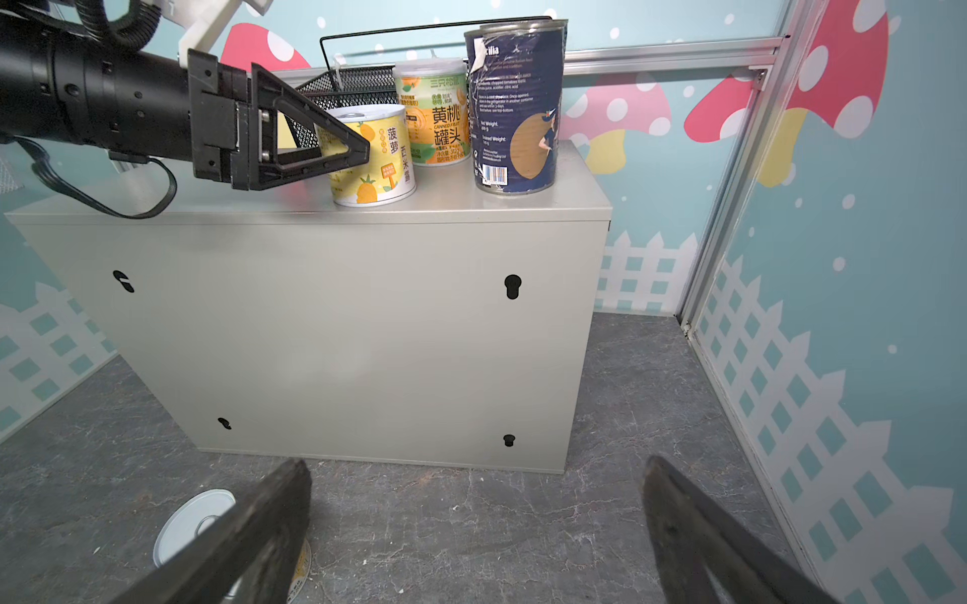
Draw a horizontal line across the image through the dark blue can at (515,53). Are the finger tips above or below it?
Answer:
Below
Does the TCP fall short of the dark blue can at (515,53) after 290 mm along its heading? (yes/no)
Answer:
No
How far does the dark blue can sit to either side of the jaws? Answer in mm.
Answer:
Right by 31 mm
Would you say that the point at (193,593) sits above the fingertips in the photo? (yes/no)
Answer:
No
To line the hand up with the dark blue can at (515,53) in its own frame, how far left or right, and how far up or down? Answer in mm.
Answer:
Right by 31 mm / up by 117 mm
